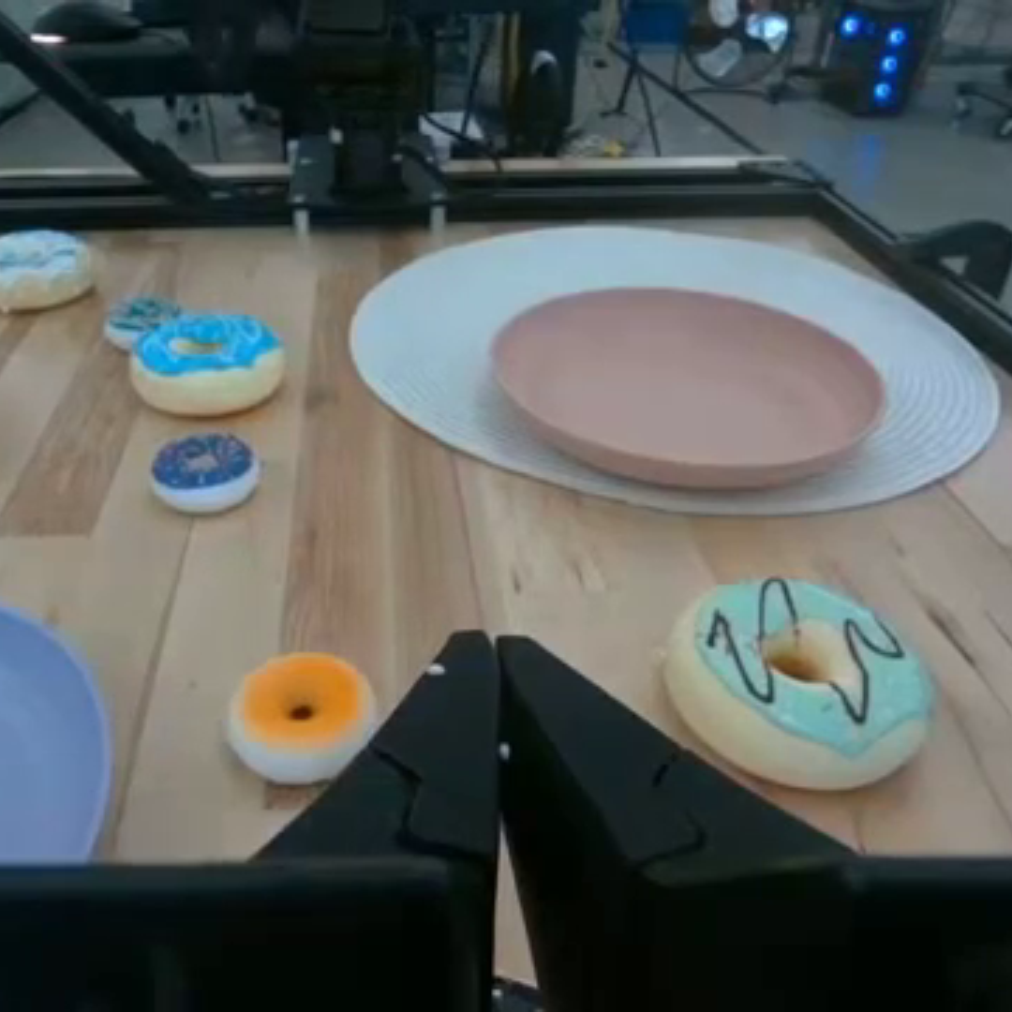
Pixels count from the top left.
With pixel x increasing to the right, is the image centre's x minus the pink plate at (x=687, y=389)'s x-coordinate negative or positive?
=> Negative
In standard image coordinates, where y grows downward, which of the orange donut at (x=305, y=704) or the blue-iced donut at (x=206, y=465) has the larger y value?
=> The orange donut
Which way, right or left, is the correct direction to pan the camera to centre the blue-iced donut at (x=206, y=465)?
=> Left
